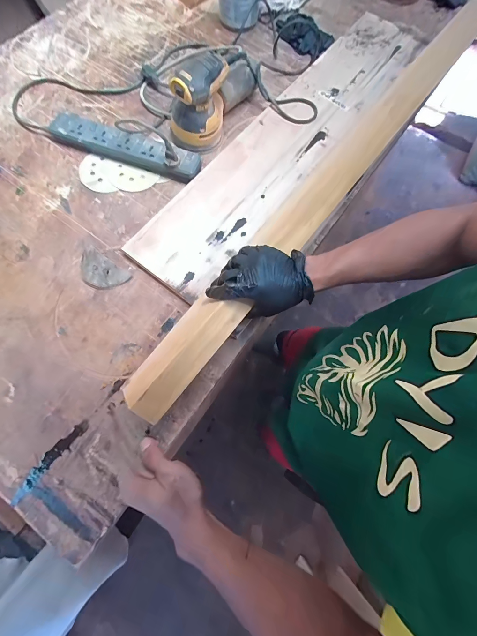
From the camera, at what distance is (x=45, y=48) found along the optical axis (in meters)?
0.723

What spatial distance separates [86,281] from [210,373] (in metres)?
0.302

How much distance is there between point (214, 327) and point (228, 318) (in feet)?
0.085

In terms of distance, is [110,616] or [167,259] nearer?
[167,259]

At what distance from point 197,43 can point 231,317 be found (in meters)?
0.831

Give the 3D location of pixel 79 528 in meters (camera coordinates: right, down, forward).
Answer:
(-0.244, 0.322, 0.415)

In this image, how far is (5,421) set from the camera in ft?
1.487

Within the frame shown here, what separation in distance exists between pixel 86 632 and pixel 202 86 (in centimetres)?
179.3

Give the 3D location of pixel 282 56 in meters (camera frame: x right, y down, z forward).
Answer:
(0.123, -0.727, 0.743)

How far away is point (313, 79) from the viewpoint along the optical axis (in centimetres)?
68.7

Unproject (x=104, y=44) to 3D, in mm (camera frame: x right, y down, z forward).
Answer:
(-371, -756, 737)

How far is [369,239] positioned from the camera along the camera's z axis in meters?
0.377

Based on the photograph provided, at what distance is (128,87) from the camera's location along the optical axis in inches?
26.70

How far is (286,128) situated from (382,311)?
21.12 inches

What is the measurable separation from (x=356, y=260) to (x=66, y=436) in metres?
0.535

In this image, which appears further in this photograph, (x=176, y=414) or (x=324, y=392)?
(x=176, y=414)

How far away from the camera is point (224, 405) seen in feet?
4.181

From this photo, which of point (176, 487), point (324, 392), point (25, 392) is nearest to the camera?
point (176, 487)

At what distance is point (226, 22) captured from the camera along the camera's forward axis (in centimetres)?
75.8

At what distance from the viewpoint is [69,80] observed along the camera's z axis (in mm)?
683

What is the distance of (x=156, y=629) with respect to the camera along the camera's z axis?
3.631 ft

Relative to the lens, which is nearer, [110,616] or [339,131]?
[339,131]

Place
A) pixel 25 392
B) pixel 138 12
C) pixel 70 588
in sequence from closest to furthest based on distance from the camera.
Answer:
pixel 25 392
pixel 70 588
pixel 138 12
